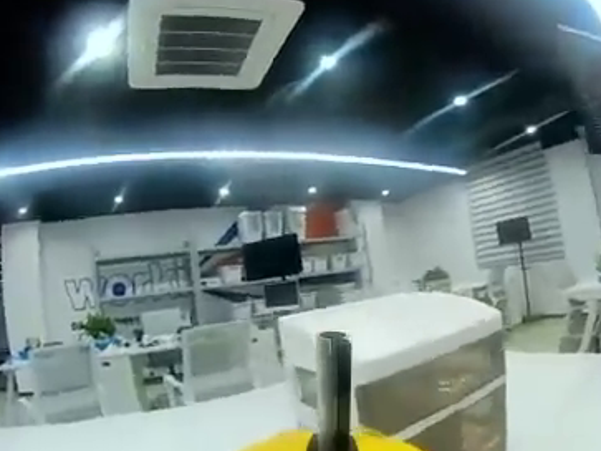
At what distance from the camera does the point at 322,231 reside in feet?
18.719

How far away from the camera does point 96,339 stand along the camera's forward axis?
2.477 metres

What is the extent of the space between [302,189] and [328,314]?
536.7 cm

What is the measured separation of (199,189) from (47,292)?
2.797 meters

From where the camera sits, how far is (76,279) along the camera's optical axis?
4316mm

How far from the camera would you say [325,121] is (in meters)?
3.695

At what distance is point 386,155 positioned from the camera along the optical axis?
4.717m

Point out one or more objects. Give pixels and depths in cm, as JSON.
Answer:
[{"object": "white drawer organiser", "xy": [419, 377], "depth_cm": 28.8}, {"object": "dark grey pen", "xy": [333, 410], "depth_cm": 9.2}]

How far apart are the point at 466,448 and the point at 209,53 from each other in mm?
2194

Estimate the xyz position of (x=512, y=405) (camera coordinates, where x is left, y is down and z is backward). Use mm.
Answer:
(-398, 332, -506)

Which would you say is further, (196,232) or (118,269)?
(196,232)

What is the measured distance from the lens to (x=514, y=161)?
14.978 feet

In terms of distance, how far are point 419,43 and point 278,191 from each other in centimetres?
353.1

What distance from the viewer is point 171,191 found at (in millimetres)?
4890

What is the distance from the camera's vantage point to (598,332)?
5.492 ft

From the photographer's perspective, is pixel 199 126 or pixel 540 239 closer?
pixel 199 126

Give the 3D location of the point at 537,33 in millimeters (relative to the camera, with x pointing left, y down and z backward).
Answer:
(-1944, -1735, -2158)

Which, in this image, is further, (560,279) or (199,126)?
(560,279)
